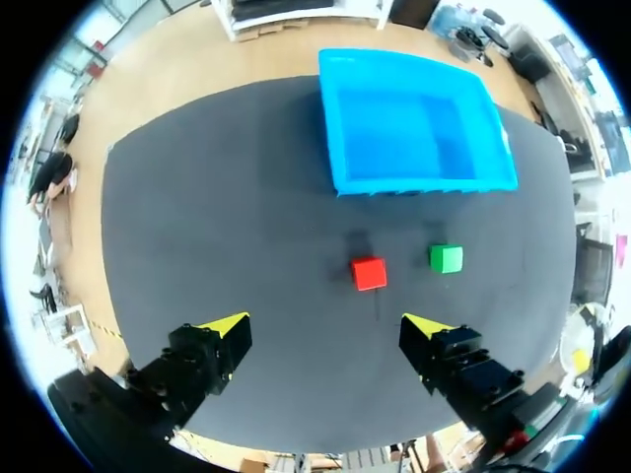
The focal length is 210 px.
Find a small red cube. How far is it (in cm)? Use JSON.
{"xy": [369, 270], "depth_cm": 20.6}
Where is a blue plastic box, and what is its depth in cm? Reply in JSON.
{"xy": [415, 125], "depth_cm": 22.2}
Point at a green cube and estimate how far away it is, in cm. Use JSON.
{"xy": [446, 256], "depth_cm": 20.4}
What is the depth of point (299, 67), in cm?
22.1
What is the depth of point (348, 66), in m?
0.173
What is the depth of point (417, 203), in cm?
23.0
